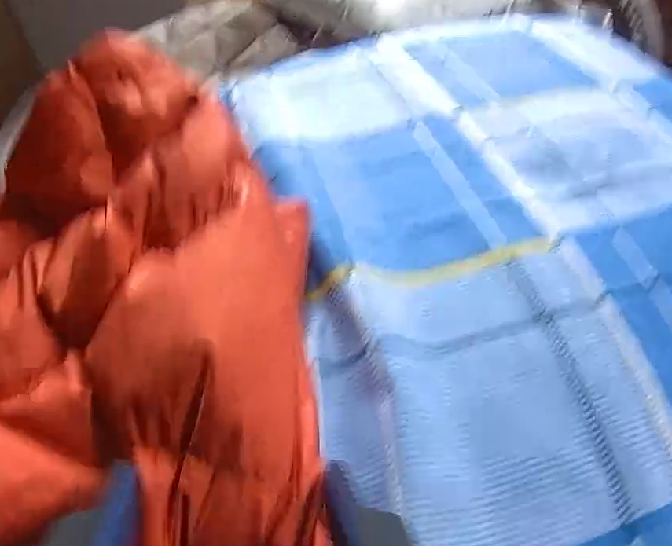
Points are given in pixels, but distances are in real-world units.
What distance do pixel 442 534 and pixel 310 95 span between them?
0.378m

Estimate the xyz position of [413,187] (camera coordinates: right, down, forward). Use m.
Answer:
(0.052, -0.057, 0.316)

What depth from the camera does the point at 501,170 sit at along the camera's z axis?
0.315m

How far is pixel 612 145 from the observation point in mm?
316

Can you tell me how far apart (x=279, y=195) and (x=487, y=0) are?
0.607 metres

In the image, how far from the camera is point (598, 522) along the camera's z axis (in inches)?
6.09

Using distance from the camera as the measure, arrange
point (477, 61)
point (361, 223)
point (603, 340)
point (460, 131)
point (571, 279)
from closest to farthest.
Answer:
point (603, 340)
point (571, 279)
point (361, 223)
point (460, 131)
point (477, 61)

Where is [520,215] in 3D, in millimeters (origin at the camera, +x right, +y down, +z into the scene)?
(114, -38, 284)

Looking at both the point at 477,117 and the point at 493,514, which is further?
the point at 477,117

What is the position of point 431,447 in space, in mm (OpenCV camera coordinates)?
(42, 70, 190)

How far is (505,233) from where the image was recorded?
276 mm

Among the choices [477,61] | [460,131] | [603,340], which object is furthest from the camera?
[477,61]

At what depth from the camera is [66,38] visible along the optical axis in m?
0.857

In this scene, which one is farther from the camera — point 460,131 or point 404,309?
point 460,131

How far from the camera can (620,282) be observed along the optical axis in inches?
9.30

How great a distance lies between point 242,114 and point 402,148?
0.549 feet

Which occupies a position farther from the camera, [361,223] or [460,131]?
[460,131]

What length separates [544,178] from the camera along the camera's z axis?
30.3 cm

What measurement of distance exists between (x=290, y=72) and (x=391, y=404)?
0.384 m

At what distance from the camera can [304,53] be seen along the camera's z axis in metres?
0.844

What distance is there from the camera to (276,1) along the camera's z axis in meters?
0.767

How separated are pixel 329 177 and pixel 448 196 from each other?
0.276ft

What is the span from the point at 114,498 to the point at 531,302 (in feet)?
0.710
